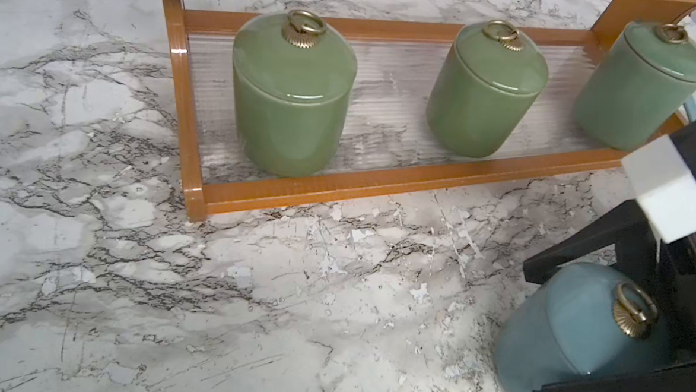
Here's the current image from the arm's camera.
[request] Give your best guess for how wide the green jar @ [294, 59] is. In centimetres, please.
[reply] approximately 6.9 centimetres
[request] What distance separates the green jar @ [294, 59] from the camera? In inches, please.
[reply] approximately 8.9 inches
